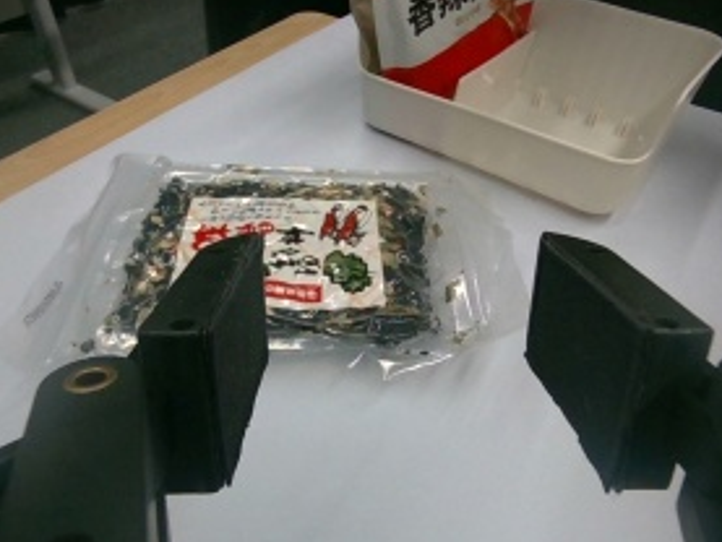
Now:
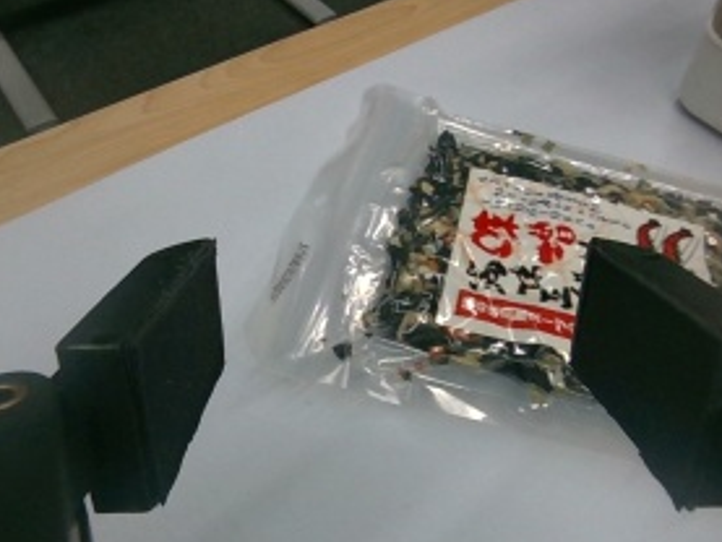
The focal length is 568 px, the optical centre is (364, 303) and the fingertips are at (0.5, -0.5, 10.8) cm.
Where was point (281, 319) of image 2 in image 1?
[38, 338]
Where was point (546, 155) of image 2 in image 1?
[254, 177]
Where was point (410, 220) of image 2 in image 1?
[142, 244]
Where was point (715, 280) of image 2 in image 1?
[383, 234]
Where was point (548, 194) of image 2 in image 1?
[254, 203]
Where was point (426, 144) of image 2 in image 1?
[157, 189]
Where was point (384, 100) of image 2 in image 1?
[123, 164]
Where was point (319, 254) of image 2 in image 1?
[71, 285]
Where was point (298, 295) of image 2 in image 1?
[53, 318]
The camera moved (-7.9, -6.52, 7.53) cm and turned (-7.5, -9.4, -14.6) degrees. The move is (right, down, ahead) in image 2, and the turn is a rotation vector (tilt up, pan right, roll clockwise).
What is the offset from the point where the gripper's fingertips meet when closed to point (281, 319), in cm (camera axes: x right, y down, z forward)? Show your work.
Same point in image 1: (38, 338)
Lens distortion: small
With the camera's turn undone = (38, 338) rotated by (7.5, 9.4, 14.6) degrees = (160, 198)
Disparity in x = 160 - 281 = -121 px
Pixels from centre = 160 - 364 = -204 px
Depth = (focal length · move right - pixels from centre · move ahead) / disparity = (568 · (-7.9) - (-204) · 7.53) / (-121) = (-4487.2 - (-1536.12)) / (-121) = -2951.08 / (-121) = 24.4 cm
Right of the camera = (x - centre x) · depth / focal length = (281 - 364) · 24.4 / 568 = -3.6 cm
Down from the camera = (y - centre y) · depth / focal length = (319 - 303) · 24.4 / 568 = 0.7 cm
From the fingertips = (right, down, depth) - fingertips = (-3.6, 0.7, 24.4) - (0.5, -0.5, 10.8) = (-4.1, 1.2, 13.6) cm
Is that point where the fingertips would close? no
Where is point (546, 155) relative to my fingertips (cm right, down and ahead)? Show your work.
Same point in image 1: (254, 177)
Lens distortion: small
With the camera's turn undone = (254, 177) rotated by (7.5, 9.4, 14.6) degrees = (391, 86)
Disparity in x = 391 - 546 = -155 px
Pixels from centre = 391 - 364 = 27 px
Depth = (focal length · move right - pixels from centre · move ahead) / disparity = (568 · (-7.9) - 27 · 7.53) / (-155) = (-4487.2 - 203.31) / (-155) = -4690.51 / (-155) = 30.3 cm
Right of the camera = (x - centre x) · depth / focal length = (546 - 364) · 30.3 / 568 = 9.7 cm
Down from the camera = (y - centre y) · depth / focal length = (155 - 303) · 30.3 / 568 = -7.9 cm
From the fingertips = (right, down, depth) - fingertips = (9.7, -7.9, 30.3) - (0.5, -0.5, 10.8) = (9.2, -7.4, 19.5) cm
Is that point where the fingertips would close? no
